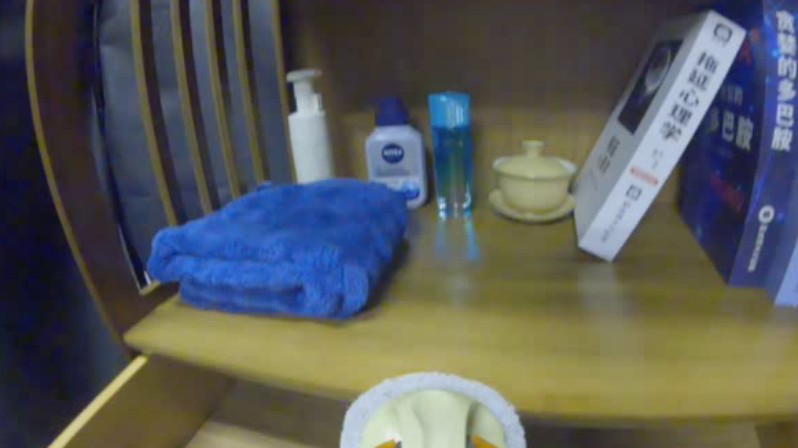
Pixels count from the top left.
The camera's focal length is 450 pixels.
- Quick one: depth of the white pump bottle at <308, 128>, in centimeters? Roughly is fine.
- 44 centimeters
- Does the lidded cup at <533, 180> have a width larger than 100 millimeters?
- nope
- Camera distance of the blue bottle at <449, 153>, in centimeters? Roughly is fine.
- 42 centimeters
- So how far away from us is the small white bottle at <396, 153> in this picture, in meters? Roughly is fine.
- 0.44 meters
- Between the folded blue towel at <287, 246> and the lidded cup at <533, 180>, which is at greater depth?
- the lidded cup
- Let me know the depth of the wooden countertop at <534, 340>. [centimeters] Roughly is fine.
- 27 centimeters
